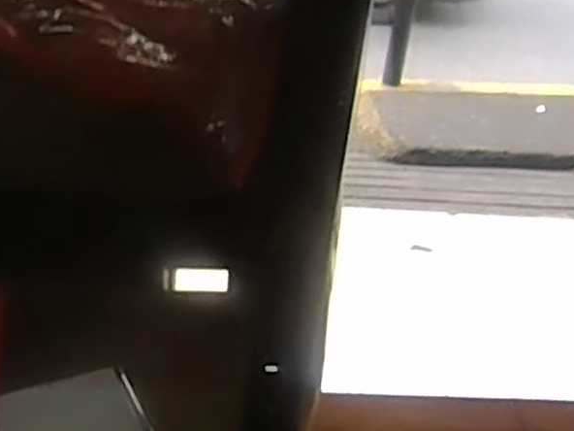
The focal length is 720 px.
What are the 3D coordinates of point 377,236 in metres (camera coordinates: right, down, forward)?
(0.331, 0.077, 2.647)

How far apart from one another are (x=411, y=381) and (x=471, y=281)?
0.422 metres

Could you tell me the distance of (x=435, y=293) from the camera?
2617 millimetres

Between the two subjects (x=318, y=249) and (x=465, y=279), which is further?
(x=465, y=279)

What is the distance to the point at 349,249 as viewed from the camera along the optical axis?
2.629 meters

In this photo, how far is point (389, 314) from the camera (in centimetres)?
259.2

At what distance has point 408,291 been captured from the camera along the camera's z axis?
261.2cm

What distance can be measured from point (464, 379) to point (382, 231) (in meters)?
0.597

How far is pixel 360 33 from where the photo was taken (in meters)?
0.302

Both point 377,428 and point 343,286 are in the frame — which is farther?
point 343,286

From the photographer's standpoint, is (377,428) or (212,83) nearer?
(212,83)

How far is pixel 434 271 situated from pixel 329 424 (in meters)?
1.874

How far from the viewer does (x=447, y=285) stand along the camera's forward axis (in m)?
2.620

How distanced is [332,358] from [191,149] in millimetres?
2314

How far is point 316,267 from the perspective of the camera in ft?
1.198

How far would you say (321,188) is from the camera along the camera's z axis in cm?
34.0

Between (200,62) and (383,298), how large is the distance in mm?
2358

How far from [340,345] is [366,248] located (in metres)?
0.361

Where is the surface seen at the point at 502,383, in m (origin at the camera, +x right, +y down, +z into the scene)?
(0.750, 0.585, 2.511)

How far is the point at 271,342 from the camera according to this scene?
0.393m

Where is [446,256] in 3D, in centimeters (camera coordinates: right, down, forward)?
(57.3, 14.9, 260.8)

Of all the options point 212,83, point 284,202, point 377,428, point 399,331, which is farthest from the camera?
point 399,331

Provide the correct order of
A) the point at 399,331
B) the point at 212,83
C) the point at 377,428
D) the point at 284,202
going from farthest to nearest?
1. the point at 399,331
2. the point at 377,428
3. the point at 284,202
4. the point at 212,83
